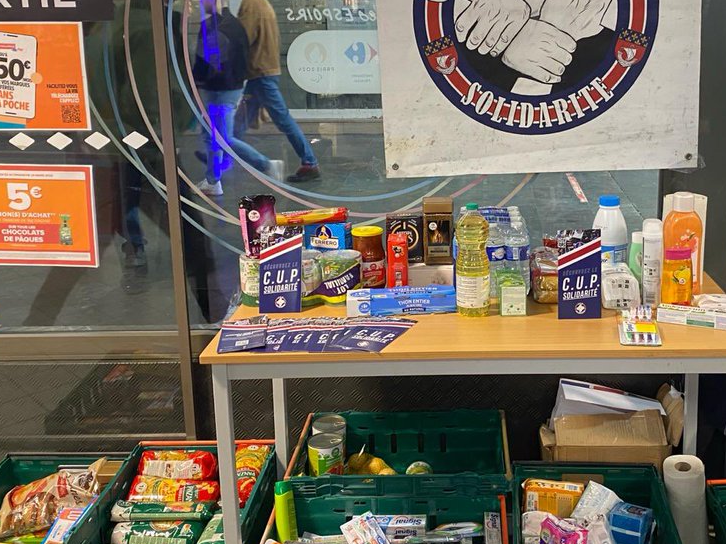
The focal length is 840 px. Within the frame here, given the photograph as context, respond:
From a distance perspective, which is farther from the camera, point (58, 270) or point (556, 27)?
point (58, 270)

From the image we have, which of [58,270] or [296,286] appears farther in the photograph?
[58,270]

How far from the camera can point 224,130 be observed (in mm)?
2892

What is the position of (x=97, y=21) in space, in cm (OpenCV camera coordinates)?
(-85, -81, 277)

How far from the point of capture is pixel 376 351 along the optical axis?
83.0 inches

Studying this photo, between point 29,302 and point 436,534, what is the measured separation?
5.59 ft

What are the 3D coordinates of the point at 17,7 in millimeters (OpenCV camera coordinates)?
(-1093, -846, 2769)

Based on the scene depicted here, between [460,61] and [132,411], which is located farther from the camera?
[132,411]

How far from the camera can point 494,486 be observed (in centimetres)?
251

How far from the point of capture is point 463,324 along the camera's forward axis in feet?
7.41

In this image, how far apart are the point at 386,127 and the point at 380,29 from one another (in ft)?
1.04

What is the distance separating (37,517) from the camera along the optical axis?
9.08 feet

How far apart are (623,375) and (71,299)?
6.48ft

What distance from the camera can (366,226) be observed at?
2516mm

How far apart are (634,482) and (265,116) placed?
1678mm

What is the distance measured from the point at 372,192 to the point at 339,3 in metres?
0.64

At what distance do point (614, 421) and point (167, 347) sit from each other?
1.57m

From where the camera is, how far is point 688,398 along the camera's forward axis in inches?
103

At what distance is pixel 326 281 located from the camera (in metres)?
2.43

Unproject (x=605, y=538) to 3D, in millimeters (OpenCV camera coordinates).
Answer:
(669, 733, 2328)

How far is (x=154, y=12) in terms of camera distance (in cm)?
273
